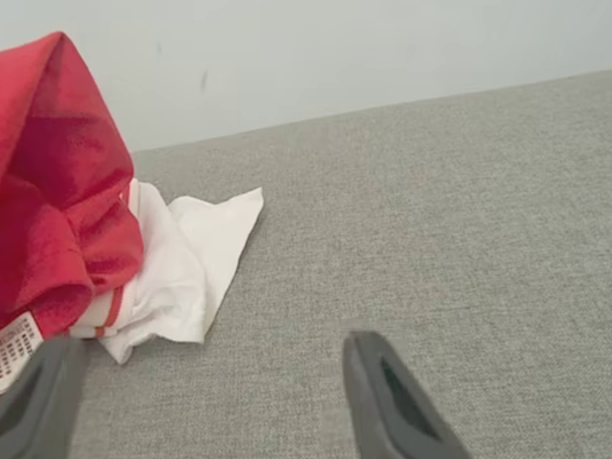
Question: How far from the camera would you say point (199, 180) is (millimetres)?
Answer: 379

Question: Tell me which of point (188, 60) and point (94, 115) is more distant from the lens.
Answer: point (188, 60)

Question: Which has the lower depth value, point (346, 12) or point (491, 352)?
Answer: point (491, 352)

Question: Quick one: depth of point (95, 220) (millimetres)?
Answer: 242

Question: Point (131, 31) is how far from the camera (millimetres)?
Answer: 606

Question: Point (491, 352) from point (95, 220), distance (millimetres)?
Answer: 148

